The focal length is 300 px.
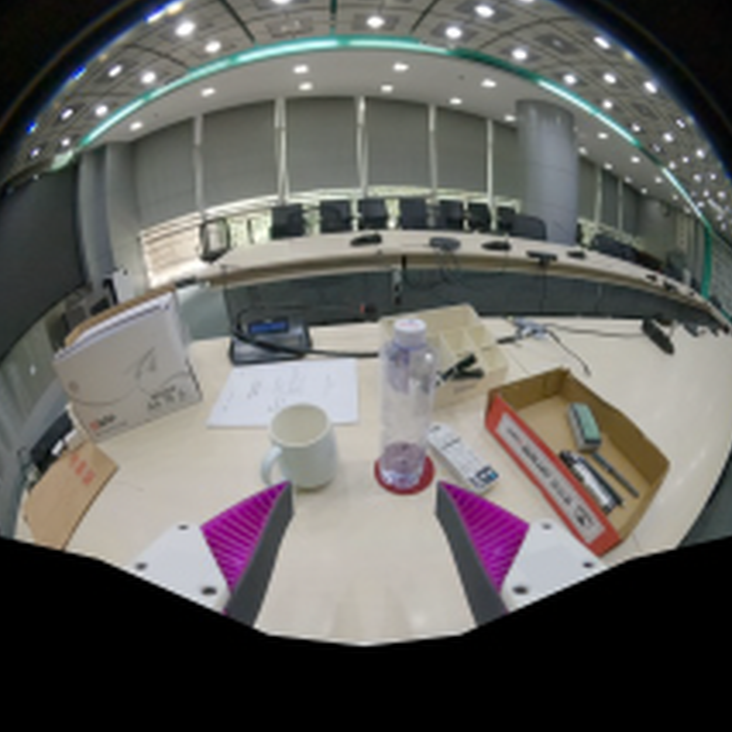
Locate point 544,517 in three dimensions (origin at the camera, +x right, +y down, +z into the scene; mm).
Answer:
(254, 213, 329)

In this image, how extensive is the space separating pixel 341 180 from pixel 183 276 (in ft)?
9.82

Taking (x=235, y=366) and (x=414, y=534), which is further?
(x=235, y=366)

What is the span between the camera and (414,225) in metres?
4.38

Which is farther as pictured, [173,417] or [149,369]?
[173,417]

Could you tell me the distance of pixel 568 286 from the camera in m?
2.18

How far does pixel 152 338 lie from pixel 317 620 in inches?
20.54

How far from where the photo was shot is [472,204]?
4633 millimetres

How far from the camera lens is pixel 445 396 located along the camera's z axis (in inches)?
20.47

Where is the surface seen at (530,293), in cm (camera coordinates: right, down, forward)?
(136.0, -60.3, 216.3)

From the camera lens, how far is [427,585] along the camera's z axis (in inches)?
10.75

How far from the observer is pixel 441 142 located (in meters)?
4.15

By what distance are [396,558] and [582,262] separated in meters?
2.54

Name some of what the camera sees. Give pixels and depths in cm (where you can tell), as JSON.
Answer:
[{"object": "white cup", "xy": [304, 445]}, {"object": "clear bottle", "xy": [407, 407]}, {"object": "white box", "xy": [132, 362], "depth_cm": 43.8}, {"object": "table", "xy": [359, 558], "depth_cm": 31.0}]

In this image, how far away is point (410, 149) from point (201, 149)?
3518 millimetres

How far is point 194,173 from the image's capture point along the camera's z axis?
3.38 m

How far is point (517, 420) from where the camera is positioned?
0.41 meters

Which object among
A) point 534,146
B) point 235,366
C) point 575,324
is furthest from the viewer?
point 534,146
